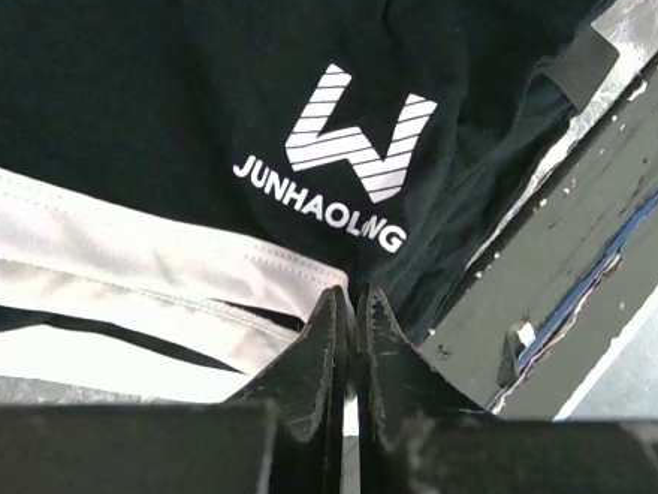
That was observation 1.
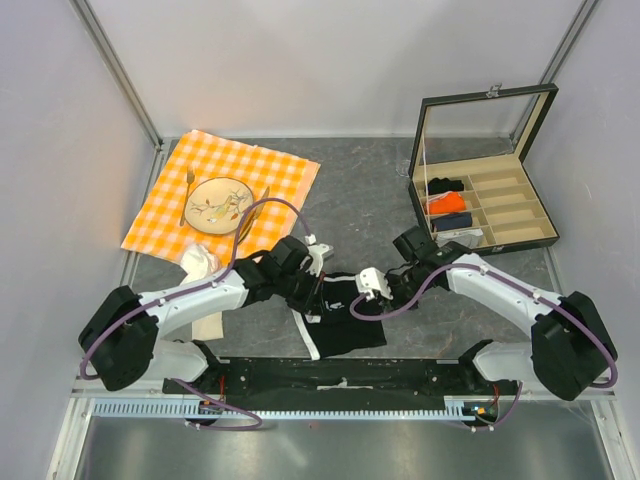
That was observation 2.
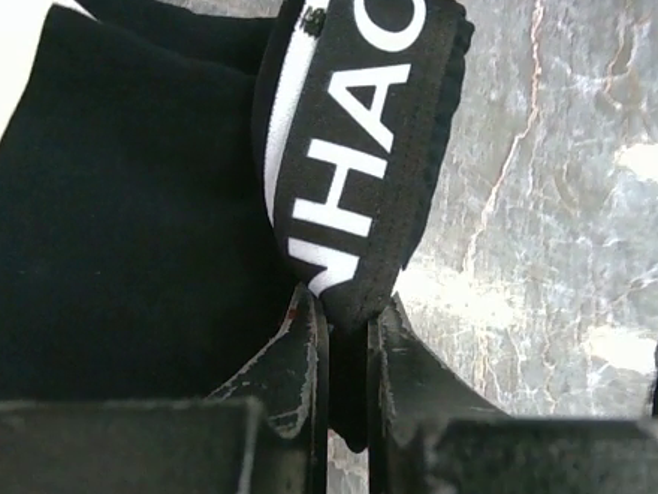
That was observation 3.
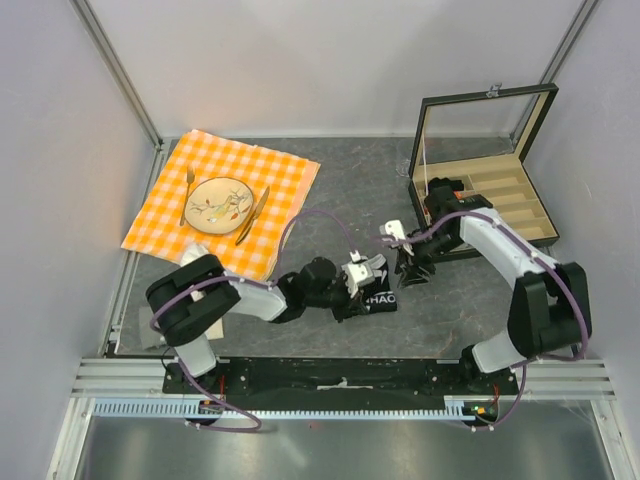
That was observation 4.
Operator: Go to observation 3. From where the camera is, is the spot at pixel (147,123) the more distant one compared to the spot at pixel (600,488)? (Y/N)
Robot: Y
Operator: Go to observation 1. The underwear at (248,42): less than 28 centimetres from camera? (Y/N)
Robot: Y
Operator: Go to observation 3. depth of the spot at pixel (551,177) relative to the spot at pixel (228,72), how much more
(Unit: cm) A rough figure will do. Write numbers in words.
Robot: five centimetres
